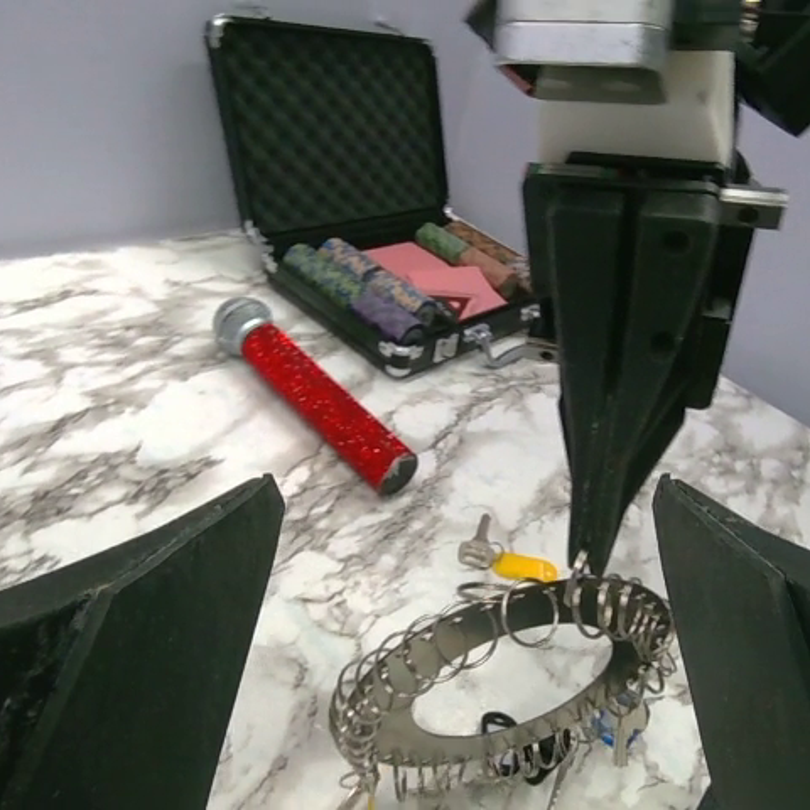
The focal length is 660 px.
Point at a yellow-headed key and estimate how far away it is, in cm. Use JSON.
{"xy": [513, 566], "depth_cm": 47.0}
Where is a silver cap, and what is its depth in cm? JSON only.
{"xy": [240, 316], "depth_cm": 55.1}
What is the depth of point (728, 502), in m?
0.601
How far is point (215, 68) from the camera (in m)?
0.611
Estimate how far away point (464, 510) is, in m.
0.504
